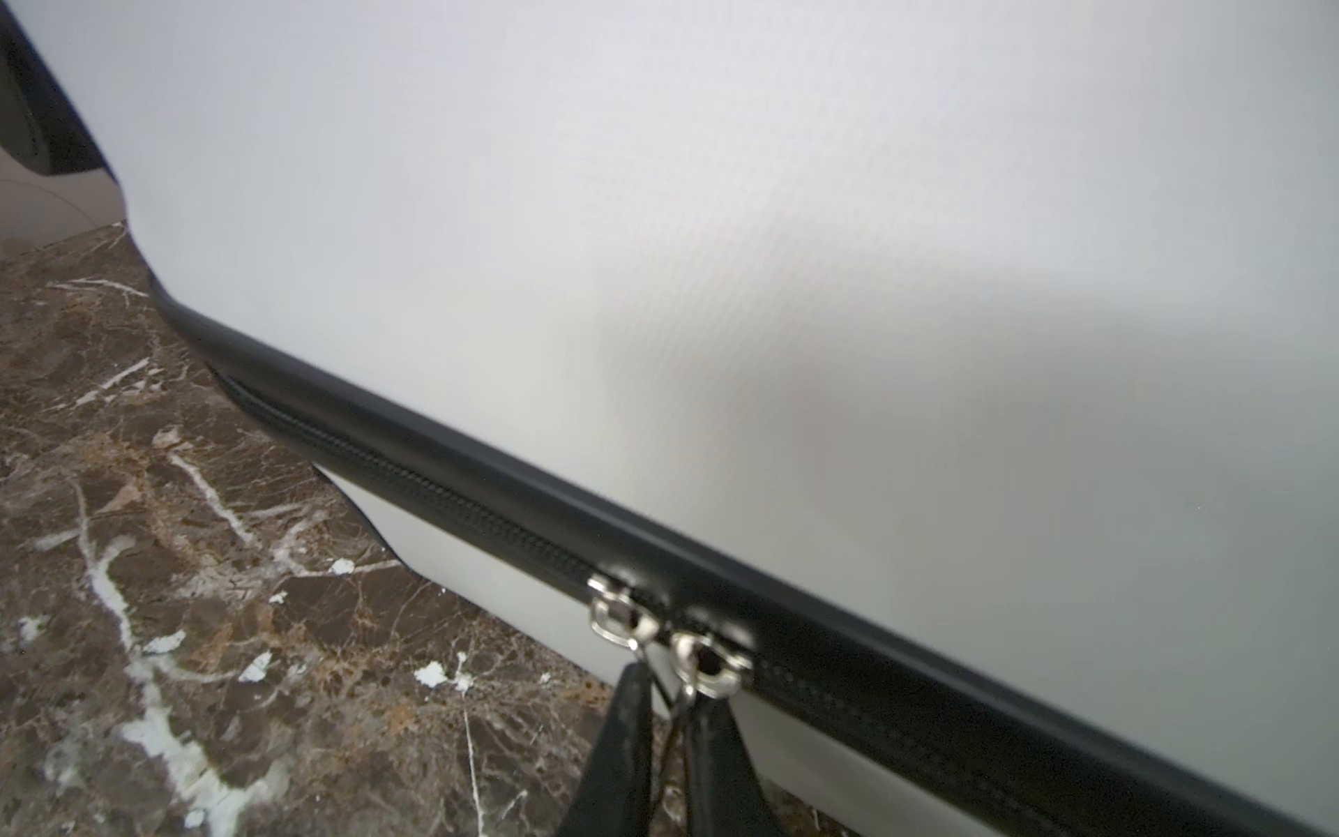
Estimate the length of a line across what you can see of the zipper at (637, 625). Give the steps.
Physical size ≈ 1.1 cm
Edge pixels: (626, 647), (652, 597)
Size in pixels = √((652 - 626)² + (647 - 597)²) = 56 px
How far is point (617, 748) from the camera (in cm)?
6.9
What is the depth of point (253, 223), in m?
0.078
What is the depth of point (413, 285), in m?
0.069
